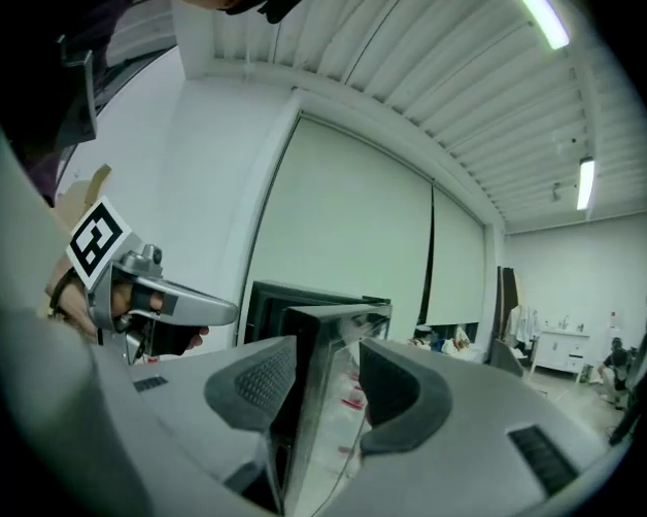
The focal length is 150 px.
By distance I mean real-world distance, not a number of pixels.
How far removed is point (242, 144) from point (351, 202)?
3.091 feet

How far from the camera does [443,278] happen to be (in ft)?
5.192

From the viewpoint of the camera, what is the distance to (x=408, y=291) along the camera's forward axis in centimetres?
142.7

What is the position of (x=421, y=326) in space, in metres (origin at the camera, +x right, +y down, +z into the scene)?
(1.194, 0.834, 1.612)

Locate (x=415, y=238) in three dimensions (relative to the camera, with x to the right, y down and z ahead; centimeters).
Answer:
(97.6, -21.5, 149.9)

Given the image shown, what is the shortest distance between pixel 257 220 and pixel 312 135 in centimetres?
95.0

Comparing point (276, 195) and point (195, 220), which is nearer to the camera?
point (195, 220)

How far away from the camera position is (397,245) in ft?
4.604

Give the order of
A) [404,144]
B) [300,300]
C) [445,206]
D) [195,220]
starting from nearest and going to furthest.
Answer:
[300,300]
[195,220]
[404,144]
[445,206]

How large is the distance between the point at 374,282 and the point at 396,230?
1.845ft

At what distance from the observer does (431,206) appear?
1632mm

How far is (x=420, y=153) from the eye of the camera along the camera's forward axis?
4.461ft

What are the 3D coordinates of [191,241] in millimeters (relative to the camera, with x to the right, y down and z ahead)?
(-784, -102, 761)

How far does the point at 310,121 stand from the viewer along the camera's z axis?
1.191m

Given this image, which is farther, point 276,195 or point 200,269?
point 276,195

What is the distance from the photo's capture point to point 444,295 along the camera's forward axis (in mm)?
1567

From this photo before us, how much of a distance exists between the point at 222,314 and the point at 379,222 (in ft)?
4.617

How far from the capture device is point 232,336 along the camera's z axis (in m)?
0.874

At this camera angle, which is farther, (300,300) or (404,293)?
(404,293)

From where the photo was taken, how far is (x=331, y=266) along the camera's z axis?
1.169 m

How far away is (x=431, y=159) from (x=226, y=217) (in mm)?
2119

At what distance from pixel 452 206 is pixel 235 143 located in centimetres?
264.0

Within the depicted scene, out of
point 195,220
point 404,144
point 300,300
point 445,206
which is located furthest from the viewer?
point 445,206
